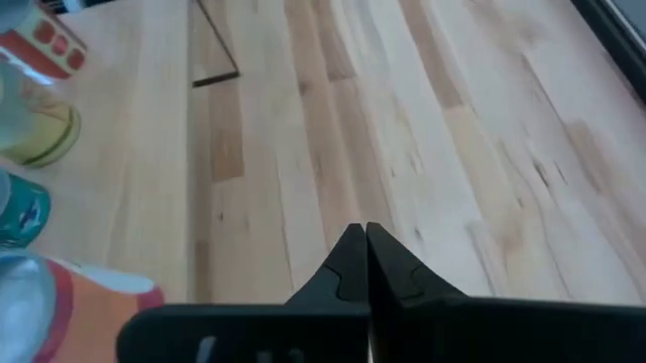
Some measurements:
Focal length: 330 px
### Quick one: depth of point (600,165)? [centimetres] Reply in plain English.
Point (600,165) sits 36.6 cm from the camera.

### Camera distance of point (75,64)? [centimetres] Reply in plain English.
From where the picture was taken, point (75,64) is about 32.5 cm away.

### From the camera's viewpoint, is point (377,337) closer in than point (508,108)?
Yes

### Which one is closer to the lens, point (257,55) or point (438,156), in this image? Reply in plain English.
Weighing point (257,55) against point (438,156) for camera distance, the nearer is point (438,156).

